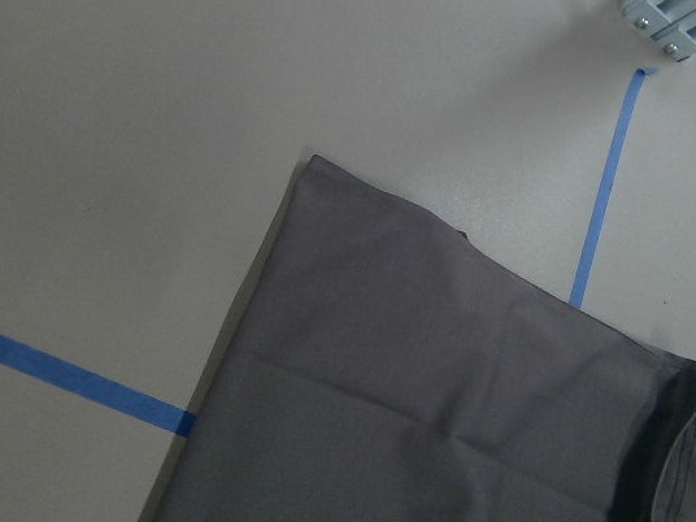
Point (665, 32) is 18 mm above the table.
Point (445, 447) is 0 mm above the table.
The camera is 289 mm above the table.
